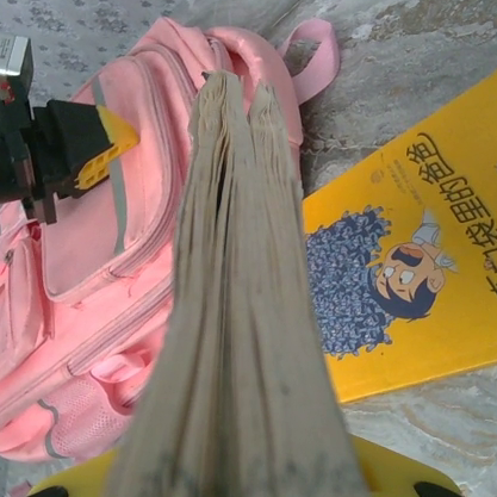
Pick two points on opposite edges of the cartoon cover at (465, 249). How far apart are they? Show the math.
Physical size ≈ 14.1 cm
Endpoints: (431, 116), (494, 361)
Size in pixels = √((494 − 431)² + (361 − 116)²) = 253 px
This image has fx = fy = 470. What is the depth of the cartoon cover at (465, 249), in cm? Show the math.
Distance = focal length × physical size ÷ size in pixels = 470 × 14.1 ÷ 253 = 26.2 cm
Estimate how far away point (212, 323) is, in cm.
7.5
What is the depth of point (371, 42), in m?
0.34
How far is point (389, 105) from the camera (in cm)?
31.8
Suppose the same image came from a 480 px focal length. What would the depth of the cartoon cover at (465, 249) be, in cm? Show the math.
Distance = focal length × physical size ÷ size in pixels = 480 × 14.1 ÷ 253 = 26.8 cm
